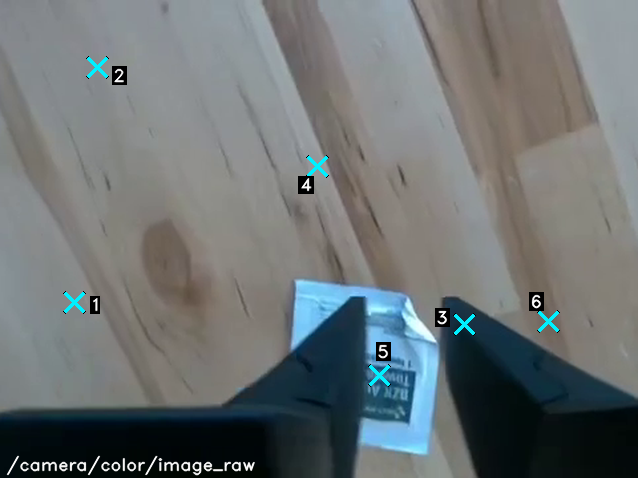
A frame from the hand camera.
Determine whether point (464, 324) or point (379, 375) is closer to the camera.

Point (464, 324), by the look of it.

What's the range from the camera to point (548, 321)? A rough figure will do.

The camera is 14 centimeters from point (548, 321).

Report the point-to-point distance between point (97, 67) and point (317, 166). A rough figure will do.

About 8 centimeters apart.

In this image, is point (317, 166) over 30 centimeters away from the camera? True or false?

false

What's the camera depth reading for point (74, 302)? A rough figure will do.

Maybe 16 centimeters.

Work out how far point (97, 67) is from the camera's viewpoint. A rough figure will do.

The camera is 15 centimeters from point (97, 67).

